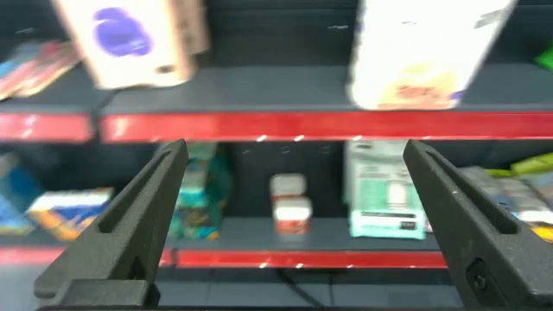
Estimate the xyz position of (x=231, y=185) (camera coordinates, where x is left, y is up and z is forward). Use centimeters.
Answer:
(12.7, -7.1, 79.4)

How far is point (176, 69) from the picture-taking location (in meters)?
0.442

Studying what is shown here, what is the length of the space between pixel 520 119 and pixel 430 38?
19.4cm

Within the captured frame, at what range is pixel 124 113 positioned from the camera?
407 millimetres

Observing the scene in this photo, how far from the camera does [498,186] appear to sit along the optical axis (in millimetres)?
776

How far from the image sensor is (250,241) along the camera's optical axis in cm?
67.9

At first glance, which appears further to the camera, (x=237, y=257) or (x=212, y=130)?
(x=237, y=257)

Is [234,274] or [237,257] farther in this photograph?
[234,274]

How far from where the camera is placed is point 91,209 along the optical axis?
0.617 metres

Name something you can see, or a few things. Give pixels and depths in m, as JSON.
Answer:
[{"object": "white tissue pack", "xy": [424, 52], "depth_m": 0.342}]

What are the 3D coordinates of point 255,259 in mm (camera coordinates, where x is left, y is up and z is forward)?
(50, -235, 665)

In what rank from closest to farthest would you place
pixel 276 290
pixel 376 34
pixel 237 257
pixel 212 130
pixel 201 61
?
pixel 376 34, pixel 212 130, pixel 201 61, pixel 237 257, pixel 276 290

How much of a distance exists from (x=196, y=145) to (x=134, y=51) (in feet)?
0.889

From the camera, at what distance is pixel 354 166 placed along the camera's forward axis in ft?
2.281

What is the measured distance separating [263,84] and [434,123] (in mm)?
260

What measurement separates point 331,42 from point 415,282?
862 millimetres

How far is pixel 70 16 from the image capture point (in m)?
0.392

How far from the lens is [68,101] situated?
0.430 meters
